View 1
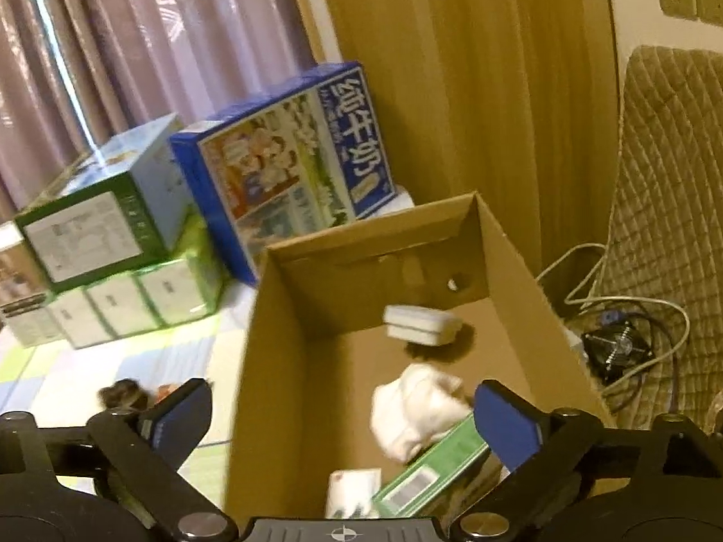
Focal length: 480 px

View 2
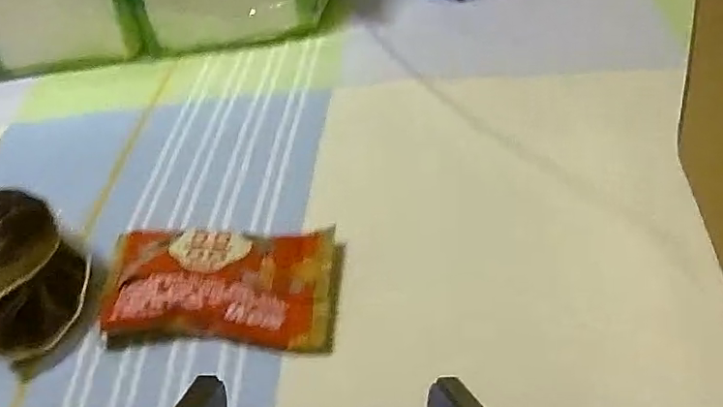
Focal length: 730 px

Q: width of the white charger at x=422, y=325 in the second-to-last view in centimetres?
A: 3.6 cm or so.
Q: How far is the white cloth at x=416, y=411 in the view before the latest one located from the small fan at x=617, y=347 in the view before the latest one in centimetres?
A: Approximately 58.5 cm.
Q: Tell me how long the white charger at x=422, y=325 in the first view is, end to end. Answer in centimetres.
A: Roughly 7.6 cm at its longest.
